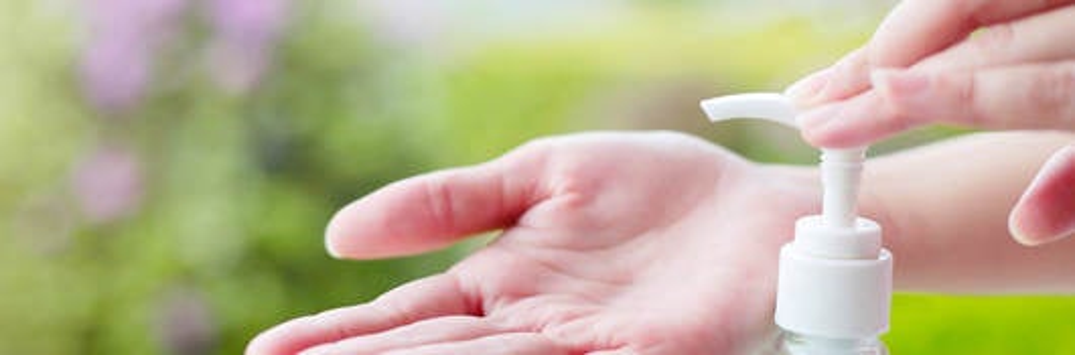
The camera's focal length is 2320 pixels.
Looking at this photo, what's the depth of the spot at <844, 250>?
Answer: 58.7 centimetres.
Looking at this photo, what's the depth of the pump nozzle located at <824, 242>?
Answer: 58.7 centimetres.
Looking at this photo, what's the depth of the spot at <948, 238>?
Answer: 71.8 centimetres.
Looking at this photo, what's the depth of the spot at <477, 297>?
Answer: 67.0 centimetres.
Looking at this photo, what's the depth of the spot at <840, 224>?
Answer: 58.7 centimetres.
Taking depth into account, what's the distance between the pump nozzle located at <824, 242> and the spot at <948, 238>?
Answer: 14.2 centimetres.
